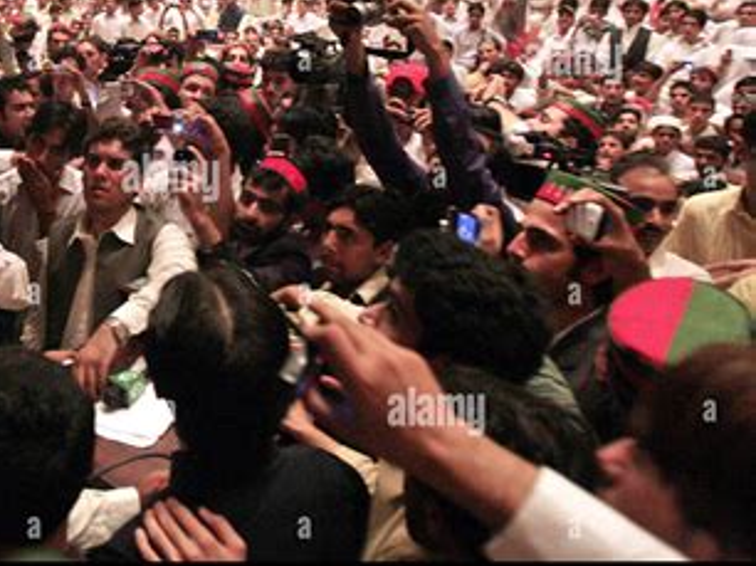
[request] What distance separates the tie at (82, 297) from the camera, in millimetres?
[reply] 4476 millimetres
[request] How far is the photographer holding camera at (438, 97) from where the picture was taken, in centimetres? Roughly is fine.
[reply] 446 centimetres
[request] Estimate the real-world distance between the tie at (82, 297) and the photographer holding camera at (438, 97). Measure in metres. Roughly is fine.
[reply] 1.16 metres
